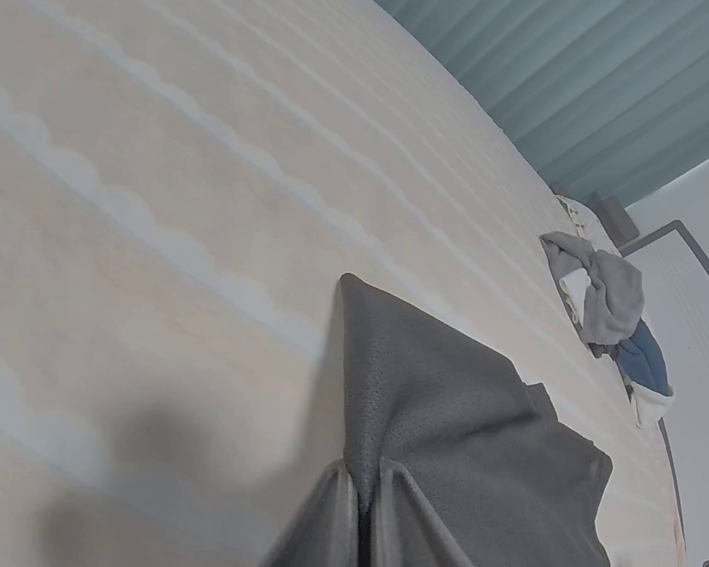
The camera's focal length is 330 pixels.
From the viewpoint of this photo, the spot at 186,235 is 0.122 metres away.
The camera is separated from the spot at 605,143 by 1.270 metres.
The distance between the lens and the spot at 190,428 is 0.090 metres.
Looking at the spot at 465,310 and the spot at 554,136, the camera sits closer to the spot at 465,310.
Between the spot at 539,341 and the spot at 307,335, the one lying at greater depth is the spot at 539,341.
The spot at 307,335 lies at a distance from the spot at 539,341 of about 0.280 metres.
